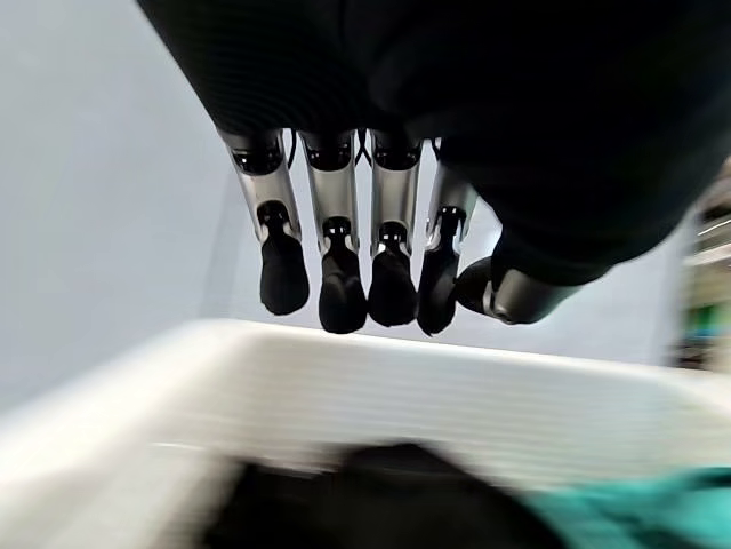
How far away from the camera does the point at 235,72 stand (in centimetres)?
6.1

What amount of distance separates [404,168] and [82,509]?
0.249m

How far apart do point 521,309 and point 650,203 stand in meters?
0.042

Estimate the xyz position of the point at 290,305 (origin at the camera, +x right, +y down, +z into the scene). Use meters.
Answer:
(-0.033, 0.004, 0.142)

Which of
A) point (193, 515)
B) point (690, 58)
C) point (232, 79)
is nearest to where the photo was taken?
point (690, 58)

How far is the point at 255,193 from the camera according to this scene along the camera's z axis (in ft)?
0.402

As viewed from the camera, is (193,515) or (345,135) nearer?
(345,135)

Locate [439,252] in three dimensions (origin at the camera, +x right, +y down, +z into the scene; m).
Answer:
(0.025, -0.017, 0.136)

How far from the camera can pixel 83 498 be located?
0.673 ft

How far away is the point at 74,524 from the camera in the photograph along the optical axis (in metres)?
0.191

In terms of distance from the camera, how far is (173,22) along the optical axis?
5.4 cm

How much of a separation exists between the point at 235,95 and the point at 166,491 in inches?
9.31

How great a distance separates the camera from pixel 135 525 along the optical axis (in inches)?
7.85

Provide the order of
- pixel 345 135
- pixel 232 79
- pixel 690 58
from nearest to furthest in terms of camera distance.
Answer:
pixel 690 58 → pixel 232 79 → pixel 345 135

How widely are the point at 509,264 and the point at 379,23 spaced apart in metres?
0.053

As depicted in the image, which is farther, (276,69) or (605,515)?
(605,515)

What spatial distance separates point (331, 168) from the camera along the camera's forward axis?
0.416 feet

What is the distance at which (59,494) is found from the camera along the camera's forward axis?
20.3cm

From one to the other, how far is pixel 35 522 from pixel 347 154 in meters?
0.246

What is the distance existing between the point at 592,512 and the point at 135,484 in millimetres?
276

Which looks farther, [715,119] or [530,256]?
[530,256]

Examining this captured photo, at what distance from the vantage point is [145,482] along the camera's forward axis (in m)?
0.222

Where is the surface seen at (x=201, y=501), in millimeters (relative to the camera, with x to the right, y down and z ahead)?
(-101, 121, 212)
